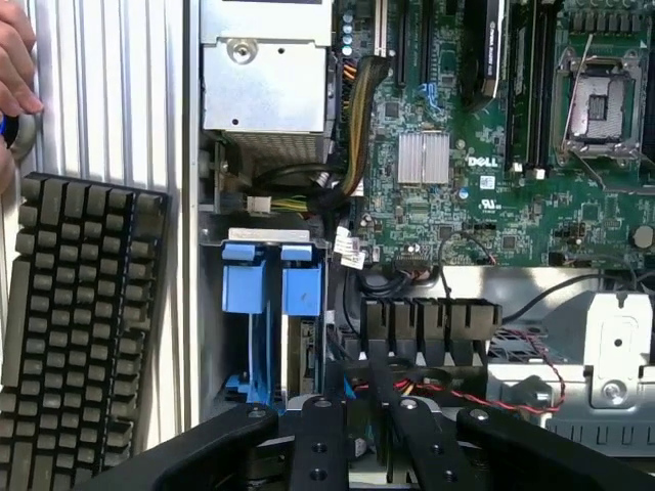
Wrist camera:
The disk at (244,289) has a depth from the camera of 22.5 centimeters.
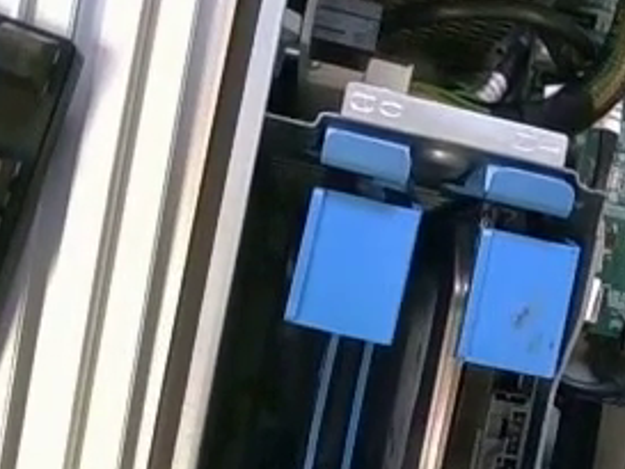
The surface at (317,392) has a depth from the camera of 19.7 centimeters.
